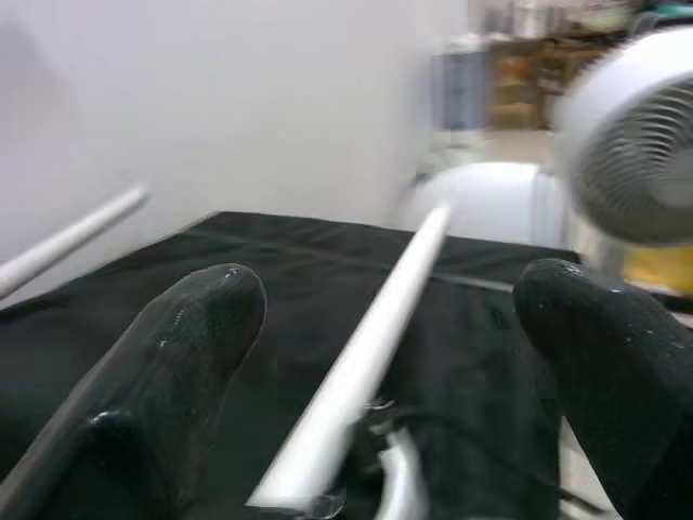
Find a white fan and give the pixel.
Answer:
(639, 140)

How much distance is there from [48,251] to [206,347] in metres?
0.535

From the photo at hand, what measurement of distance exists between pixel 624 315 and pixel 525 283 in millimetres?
24

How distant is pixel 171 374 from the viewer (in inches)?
2.53

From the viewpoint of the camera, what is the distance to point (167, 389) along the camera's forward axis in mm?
63

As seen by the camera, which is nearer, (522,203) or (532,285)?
(532,285)

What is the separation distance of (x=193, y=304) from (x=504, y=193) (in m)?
0.842

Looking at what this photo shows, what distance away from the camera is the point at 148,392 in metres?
0.060

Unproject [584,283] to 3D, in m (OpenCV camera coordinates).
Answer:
(0.044, 0.005, 0.082)

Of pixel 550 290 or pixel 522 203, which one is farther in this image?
pixel 522 203

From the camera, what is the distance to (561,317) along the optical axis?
0.277 feet

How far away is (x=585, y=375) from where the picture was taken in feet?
0.247

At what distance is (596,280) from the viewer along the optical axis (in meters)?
0.082

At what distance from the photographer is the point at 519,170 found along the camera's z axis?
0.847 meters

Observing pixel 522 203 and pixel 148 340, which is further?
pixel 522 203

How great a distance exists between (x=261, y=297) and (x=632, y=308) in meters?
0.073

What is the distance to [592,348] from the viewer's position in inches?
2.99

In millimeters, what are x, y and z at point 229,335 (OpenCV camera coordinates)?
(-23, 14, 83)
